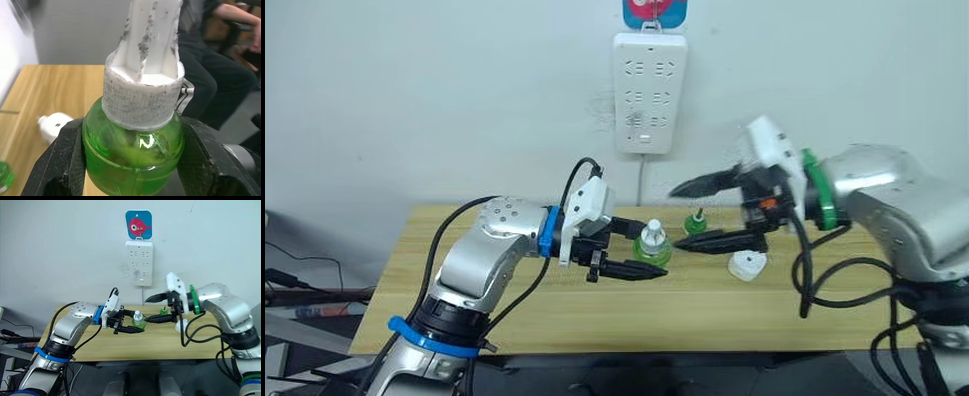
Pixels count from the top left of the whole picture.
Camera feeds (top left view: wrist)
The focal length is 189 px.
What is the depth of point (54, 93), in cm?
47.3
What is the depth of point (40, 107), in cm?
42.5
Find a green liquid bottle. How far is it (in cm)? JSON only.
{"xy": [132, 151], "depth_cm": 6.5}
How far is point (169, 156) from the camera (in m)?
0.068
